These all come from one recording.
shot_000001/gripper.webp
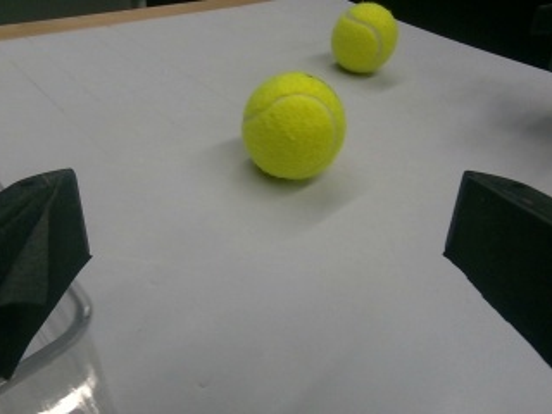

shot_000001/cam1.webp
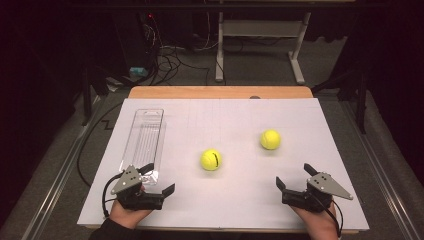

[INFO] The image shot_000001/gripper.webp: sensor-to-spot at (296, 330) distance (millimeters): 170
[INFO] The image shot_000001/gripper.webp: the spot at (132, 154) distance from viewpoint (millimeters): 245
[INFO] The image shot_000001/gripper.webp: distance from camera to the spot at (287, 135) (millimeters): 213
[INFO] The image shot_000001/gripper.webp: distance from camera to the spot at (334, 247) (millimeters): 213
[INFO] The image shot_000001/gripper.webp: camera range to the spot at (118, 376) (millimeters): 140
